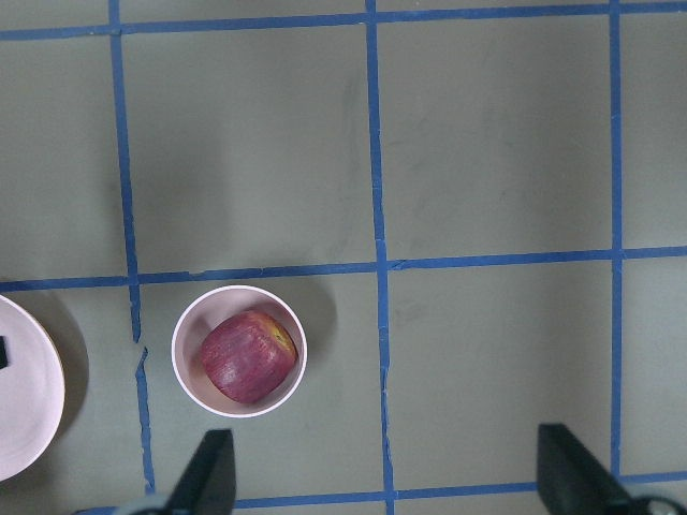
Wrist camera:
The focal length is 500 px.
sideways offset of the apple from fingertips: left 10 centimetres
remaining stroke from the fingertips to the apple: 29 centimetres
